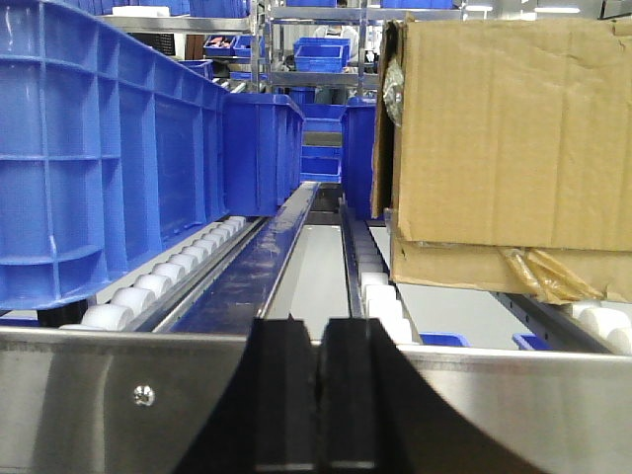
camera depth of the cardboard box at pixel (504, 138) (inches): 12.7
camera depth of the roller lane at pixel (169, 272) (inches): 15.1
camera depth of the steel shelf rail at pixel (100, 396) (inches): 8.4
